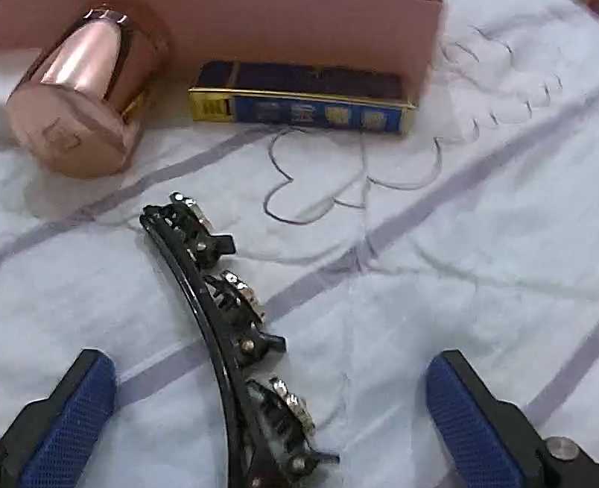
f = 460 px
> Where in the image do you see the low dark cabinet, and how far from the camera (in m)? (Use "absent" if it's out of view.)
absent
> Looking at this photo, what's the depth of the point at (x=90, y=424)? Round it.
0.09 m
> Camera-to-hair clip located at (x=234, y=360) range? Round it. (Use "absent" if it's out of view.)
0.10 m
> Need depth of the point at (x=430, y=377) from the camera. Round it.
0.11 m
